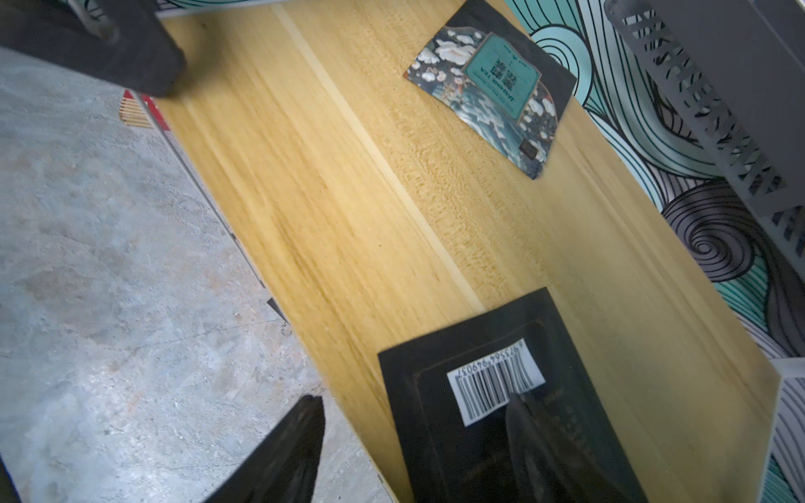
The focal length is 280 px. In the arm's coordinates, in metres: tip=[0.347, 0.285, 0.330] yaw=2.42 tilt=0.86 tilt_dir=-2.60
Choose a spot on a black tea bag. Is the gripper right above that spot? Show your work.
Black tea bag: pixel (439, 392)
Going straight down, the gripper lands at: (411, 409)
Gap right in the image: about 0.007 m
Gap up in the image: about 0.005 m
Image right, in the arm's axes = (cos(yaw), sin(yaw)) = (cos(2.42), sin(2.42)) = (-0.751, 0.661)
Image up, in the arm's axes = (-sin(yaw), cos(yaw)) = (-0.661, -0.751)
Move = gap right * image right + gap up * image up = 0.007 * (-0.751, 0.661) + 0.005 * (-0.661, -0.751) = (-0.009, 0.001) m
Target = tip + move = (0.347, 0.285) + (-0.009, 0.001) = (0.338, 0.286) m
Length of the move = sqrt((-0.009)^2 + 0.001^2) = 0.009 m
Lined up (within 0.02 m)? 0.009 < 0.02, so yes
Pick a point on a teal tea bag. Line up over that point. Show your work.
Teal tea bag: pixel (491, 86)
Going straight down, the gripper lands at: (411, 409)
Gap right in the image: about 0.040 m
Gap up in the image: about 0.139 m
Image right, in the arm's axes = (cos(yaw), sin(yaw)) = (cos(2.42), sin(2.42)) = (-0.751, 0.661)
Image up, in the arm's axes = (-sin(yaw), cos(yaw)) = (-0.661, -0.751)
Move = gap right * image right + gap up * image up = 0.040 * (-0.751, 0.661) + 0.139 * (-0.661, -0.751) = (-0.122, -0.078) m
Target = tip + move = (0.347, 0.285) + (-0.122, -0.078) = (0.225, 0.207) m
Length of the move = sqrt((-0.122)^2 + (-0.078)^2) = 0.145 m
Lined up to begin with (within 0.02 m)? 0.145 >= 0.02, so no
